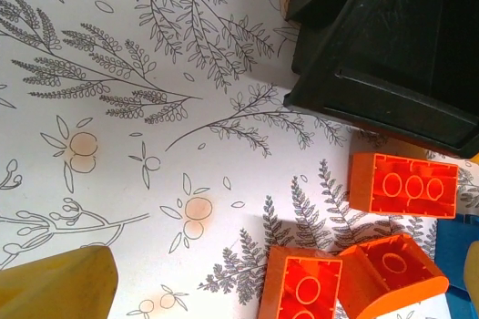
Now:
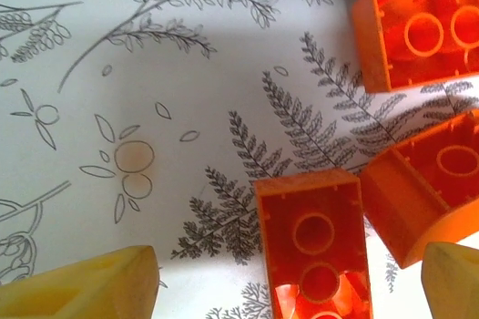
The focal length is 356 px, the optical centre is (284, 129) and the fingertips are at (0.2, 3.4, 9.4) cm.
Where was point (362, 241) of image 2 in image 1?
[334, 301]
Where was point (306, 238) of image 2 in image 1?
[303, 292]
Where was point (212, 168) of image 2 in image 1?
[245, 230]
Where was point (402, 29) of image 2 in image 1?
[383, 178]
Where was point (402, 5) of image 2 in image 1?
[385, 165]
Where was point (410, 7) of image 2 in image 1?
[389, 167]
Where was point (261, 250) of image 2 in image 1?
[258, 295]
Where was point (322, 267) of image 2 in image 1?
[306, 314]
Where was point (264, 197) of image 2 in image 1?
[289, 258]
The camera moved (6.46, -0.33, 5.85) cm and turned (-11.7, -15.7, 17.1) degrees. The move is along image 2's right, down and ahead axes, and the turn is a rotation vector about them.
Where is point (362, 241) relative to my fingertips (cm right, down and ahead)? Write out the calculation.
In image 1: (334, 301)
Lens distortion: small
Without the rotation = (334, 301) rotated by (11.7, 15.7, -17.1) degrees = (472, 194)
Shift in x = 472 − 362 = 110 px
Pixels from centre = 472 − 284 = 188 px
Depth = (focal length × move right − pixels from centre × move ahead) / shift = (356 × 6.46 − 188 × 5.85) / 110 = (2299.76 − 1099.8) / 110 = 1199.96 / 110 = 10.9 cm
Right of the camera = (x − centre x) × depth / focal length = (362 − 284) × 10.9 / 356 = 2.4 cm
Down from the camera = (y − centre y) × depth / focal length = (241 − 129) × 10.9 / 356 = 3.4 cm
From the fingertips = (right, down, depth) − fingertips = (2.4, 3.4, 10.9) − (0.2, 3.4, 9.4) = (2.2, 0.0, 1.5) cm
Would closing now pinch that exact spot? maybe
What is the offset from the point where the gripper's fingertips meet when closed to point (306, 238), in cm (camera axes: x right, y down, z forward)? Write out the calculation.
In image 1: (303, 292)
Lens distortion: small
Without the rotation = (303, 292) rotated by (11.7, 15.7, -17.1) degrees = (437, 192)
Shift in x = 437 − 306 = 131 px
Pixels from centre = 437 − 284 = 153 px
Depth = (focal length × move right − pixels from centre × move ahead) / shift = (356 × 6.46 − 153 × 5.85) / 131 = (2299.76 − 895.05) / 131 = 1404.71 / 131 = 10.7 cm
Right of the camera = (x − centre x) × depth / focal length = (306 − 284) × 10.7 / 356 = 0.7 cm
Down from the camera = (y − centre y) × depth / focal length = (238 − 129) × 10.7 / 356 = 3.3 cm
From the fingertips = (right, down, depth) − fingertips = (0.7, 3.3, 10.7) − (0.2, 3.4, 9.4) = (0.5, -0.1, 1.3) cm
Would closing now pinch that exact spot? maybe
